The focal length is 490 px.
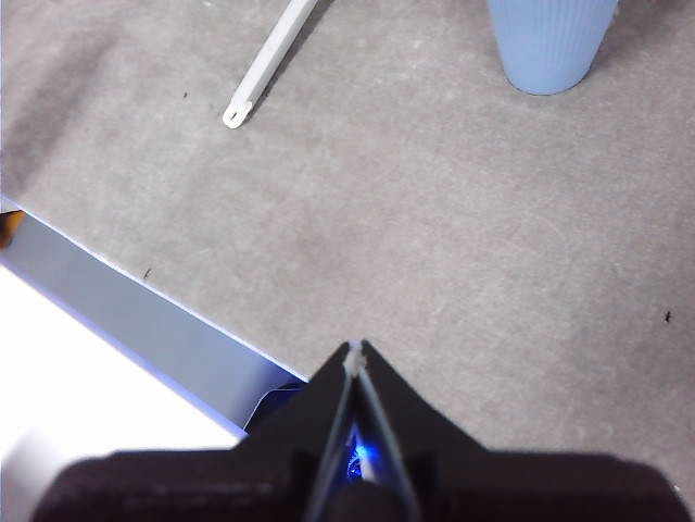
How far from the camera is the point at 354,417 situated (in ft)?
0.39

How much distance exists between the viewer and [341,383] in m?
0.10

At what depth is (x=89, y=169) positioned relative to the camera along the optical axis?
1.413ft

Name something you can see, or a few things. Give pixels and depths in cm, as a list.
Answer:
- brush handle [267,62]: 39.3 cm

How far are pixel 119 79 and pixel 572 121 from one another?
38.8 cm

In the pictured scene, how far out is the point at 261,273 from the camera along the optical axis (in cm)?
34.9

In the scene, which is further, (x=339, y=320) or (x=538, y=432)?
(x=339, y=320)

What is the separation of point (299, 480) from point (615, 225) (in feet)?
0.92

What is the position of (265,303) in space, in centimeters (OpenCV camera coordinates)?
(-6.3, 3.1, 34.1)

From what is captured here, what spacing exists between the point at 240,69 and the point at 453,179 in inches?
8.32

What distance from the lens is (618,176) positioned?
0.29 meters

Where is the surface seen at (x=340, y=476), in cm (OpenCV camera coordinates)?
(-0.3, 4.7, 10.7)

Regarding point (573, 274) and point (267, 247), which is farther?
point (267, 247)

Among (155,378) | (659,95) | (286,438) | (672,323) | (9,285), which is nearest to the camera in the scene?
(286,438)

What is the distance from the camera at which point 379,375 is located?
4.27 inches

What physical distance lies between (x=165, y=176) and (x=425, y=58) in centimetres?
22.5

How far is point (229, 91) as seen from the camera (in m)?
0.41

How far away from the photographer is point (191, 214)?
383mm
